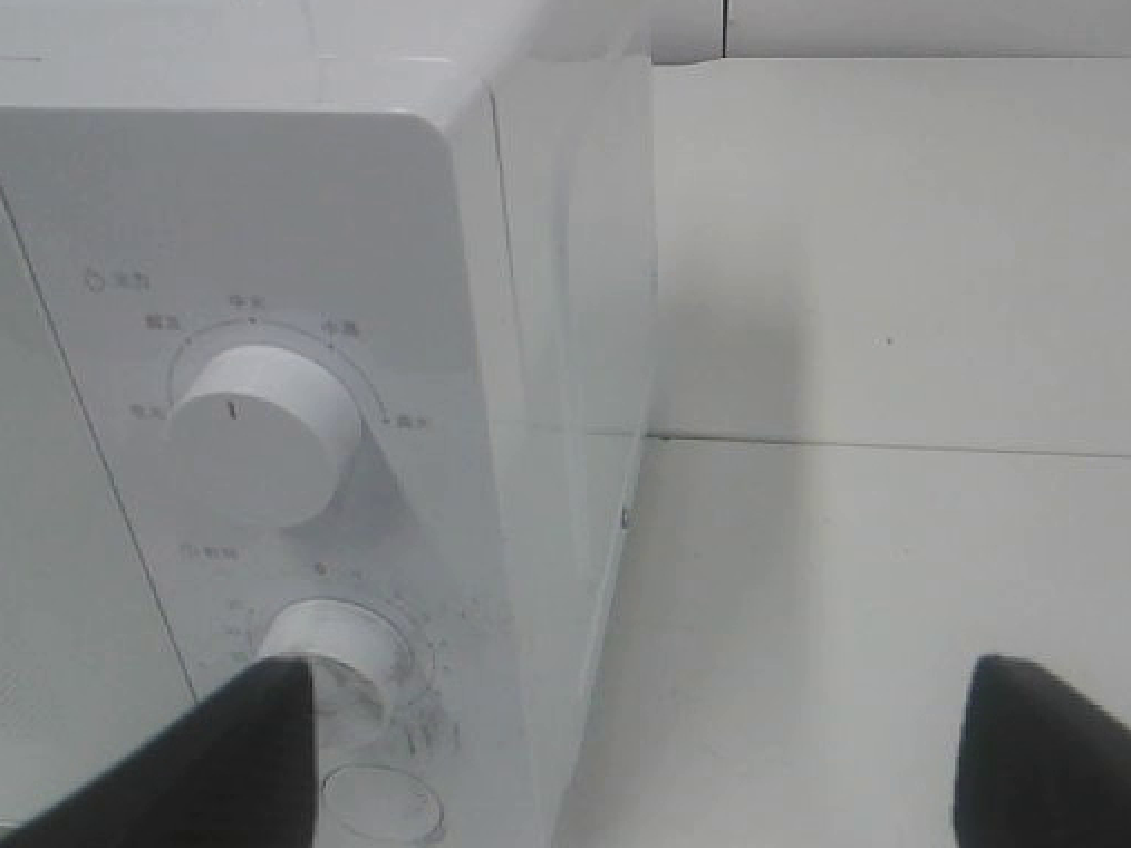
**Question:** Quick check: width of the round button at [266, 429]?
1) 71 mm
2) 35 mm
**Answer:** 2)

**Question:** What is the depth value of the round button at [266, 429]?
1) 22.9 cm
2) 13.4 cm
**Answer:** 1)

